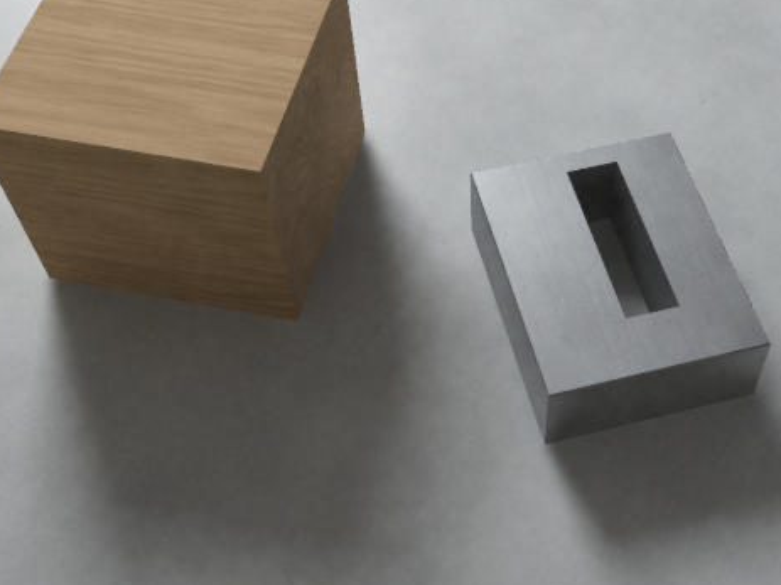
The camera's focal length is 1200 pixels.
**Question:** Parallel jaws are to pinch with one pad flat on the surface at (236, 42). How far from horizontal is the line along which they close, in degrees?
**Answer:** 90

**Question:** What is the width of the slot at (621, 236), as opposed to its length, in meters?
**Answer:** 0.016

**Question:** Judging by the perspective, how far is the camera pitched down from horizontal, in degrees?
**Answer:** 54

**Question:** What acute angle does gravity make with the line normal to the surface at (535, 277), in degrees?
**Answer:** 0

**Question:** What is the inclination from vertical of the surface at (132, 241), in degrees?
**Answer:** 0

